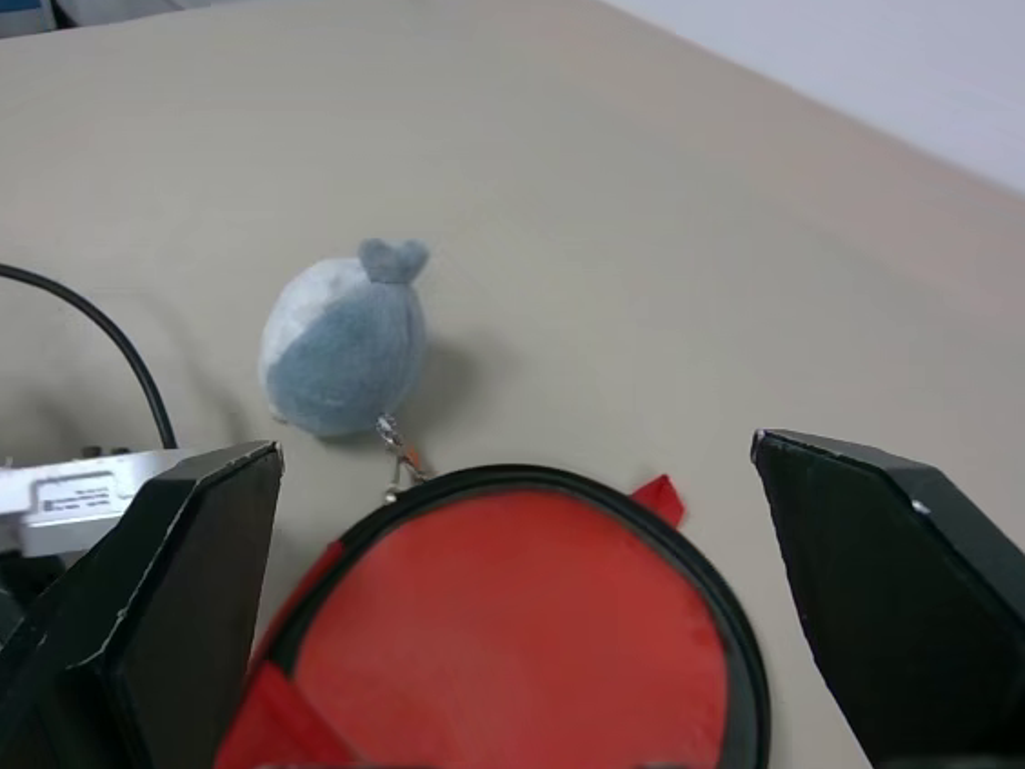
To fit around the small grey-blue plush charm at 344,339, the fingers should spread 68mm.
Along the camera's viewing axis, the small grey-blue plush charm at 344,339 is 287mm out.
